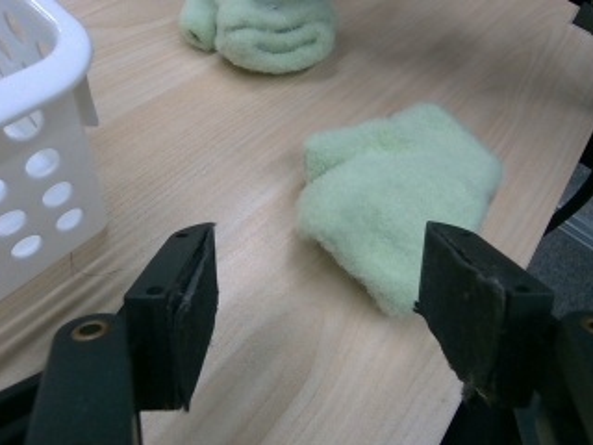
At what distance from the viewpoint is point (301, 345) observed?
0.149m

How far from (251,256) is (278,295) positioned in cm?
2.0

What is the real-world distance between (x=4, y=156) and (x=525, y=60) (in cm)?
31.4

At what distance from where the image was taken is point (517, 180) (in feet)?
0.716

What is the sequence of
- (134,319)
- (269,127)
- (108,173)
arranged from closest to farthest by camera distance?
(134,319) → (108,173) → (269,127)

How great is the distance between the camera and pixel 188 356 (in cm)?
7.4

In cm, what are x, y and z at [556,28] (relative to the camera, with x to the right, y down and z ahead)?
(20.3, -15.1, 31.6)

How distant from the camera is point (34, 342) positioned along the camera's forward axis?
13.1 centimetres

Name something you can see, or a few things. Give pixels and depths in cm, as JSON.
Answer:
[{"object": "plain green mitten", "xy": [395, 210], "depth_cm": 15.8}, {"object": "patterned green mitten", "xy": [262, 32], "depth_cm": 20.5}]

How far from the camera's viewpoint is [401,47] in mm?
264

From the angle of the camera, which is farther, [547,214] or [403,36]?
[403,36]

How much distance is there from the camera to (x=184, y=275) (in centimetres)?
7.7

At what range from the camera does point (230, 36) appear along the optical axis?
20.3 centimetres

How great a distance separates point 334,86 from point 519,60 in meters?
0.148

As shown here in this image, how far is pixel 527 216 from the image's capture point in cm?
20.6

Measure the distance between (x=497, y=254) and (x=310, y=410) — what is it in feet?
0.290

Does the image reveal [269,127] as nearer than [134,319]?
No

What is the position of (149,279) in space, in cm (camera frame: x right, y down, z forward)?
(-2.7, 1.0, 7.3)
